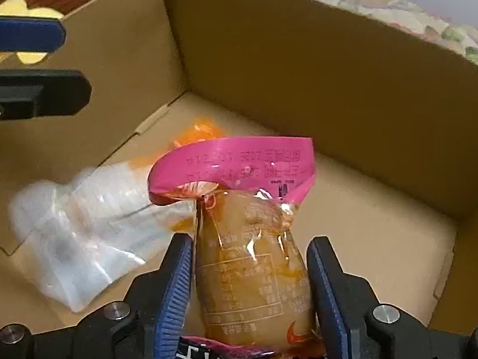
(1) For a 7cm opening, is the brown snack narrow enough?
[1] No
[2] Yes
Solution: [2] Yes
